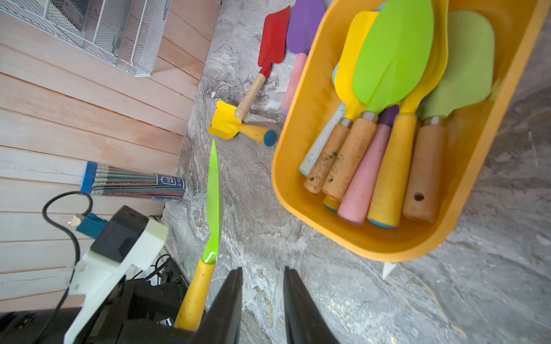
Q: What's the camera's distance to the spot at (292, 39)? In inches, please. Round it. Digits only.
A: 13
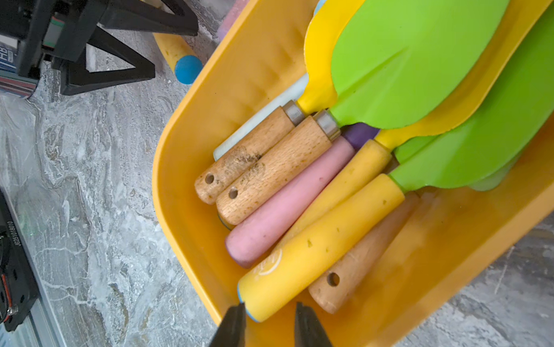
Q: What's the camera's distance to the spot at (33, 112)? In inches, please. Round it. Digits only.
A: 15
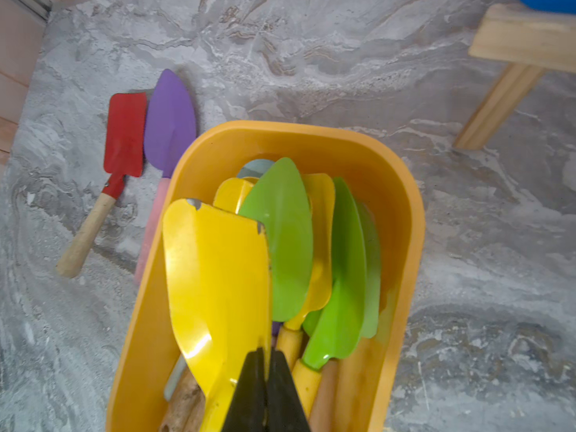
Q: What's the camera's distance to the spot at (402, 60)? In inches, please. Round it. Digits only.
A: 8
